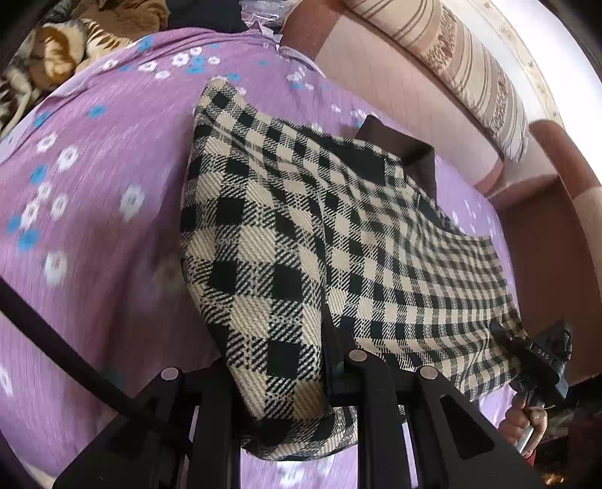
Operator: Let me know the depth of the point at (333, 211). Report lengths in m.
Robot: 0.180 meters
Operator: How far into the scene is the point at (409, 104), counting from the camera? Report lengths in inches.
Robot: 17.0 inches
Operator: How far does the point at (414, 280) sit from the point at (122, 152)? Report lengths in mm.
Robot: 295 millimeters
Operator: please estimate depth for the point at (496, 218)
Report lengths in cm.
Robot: 61.3 centimeters
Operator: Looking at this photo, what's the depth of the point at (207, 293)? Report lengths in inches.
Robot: 3.0 inches
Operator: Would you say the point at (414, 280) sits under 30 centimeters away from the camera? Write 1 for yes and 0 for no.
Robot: 1
